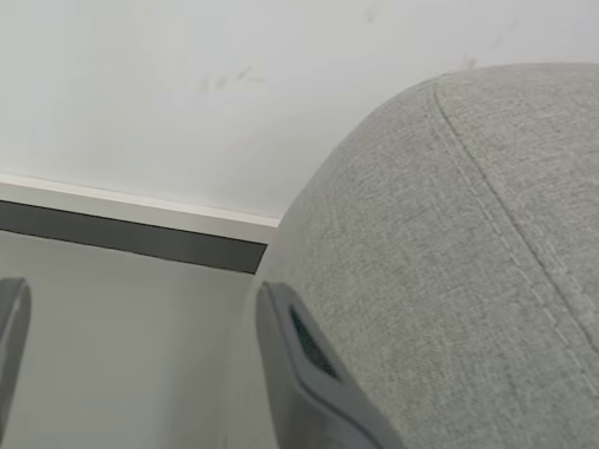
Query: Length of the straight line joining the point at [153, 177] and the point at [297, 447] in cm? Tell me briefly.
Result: Around 50.6cm.
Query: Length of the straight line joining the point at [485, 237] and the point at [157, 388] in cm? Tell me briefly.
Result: Around 37.1cm.
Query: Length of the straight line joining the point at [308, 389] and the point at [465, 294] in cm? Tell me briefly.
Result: Around 9.8cm.
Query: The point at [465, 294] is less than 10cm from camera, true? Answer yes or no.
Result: no
